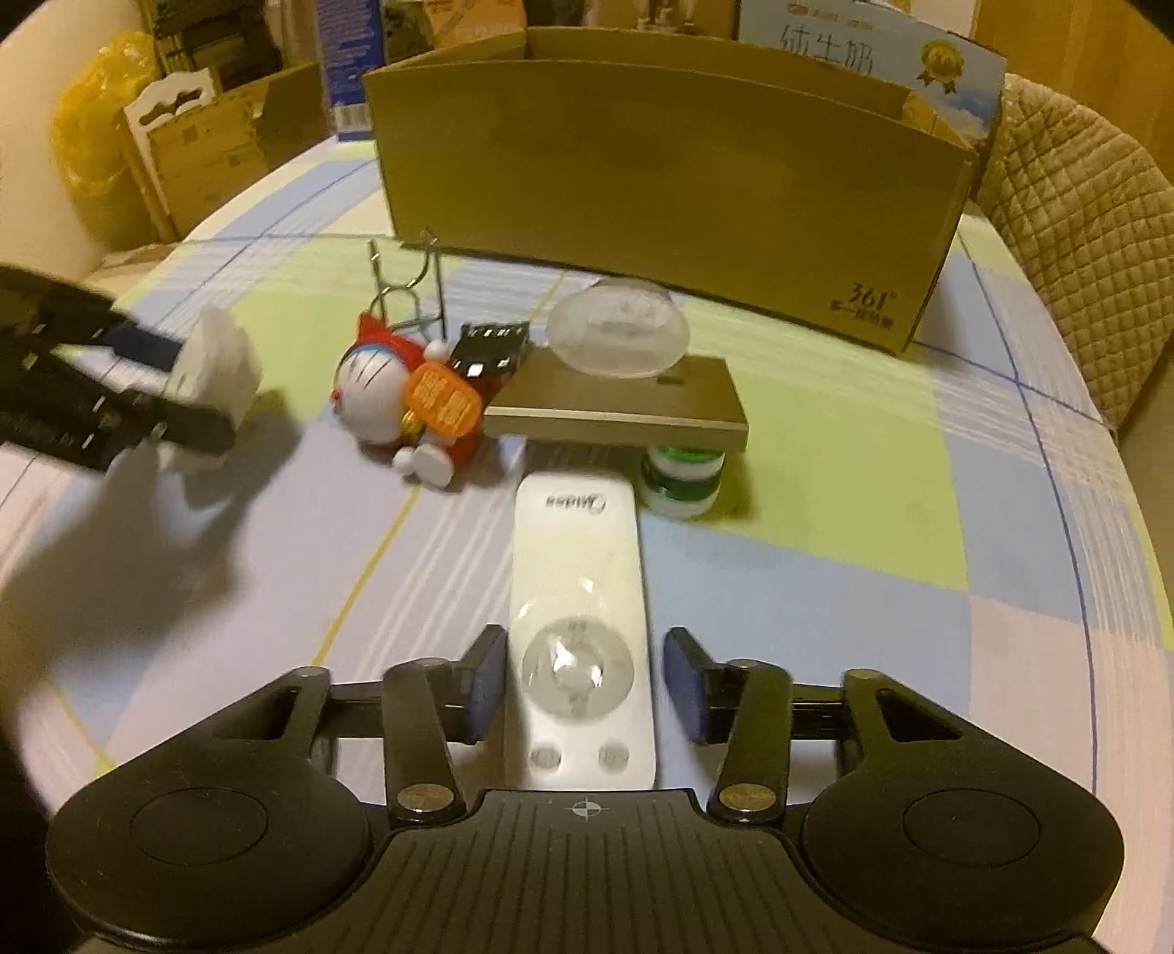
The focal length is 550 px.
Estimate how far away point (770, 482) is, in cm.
21.1
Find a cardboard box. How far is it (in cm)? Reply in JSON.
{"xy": [756, 177], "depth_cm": 21.8}
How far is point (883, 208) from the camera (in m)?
0.203
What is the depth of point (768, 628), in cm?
17.3
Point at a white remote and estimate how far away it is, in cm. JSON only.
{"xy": [580, 690], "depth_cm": 13.0}
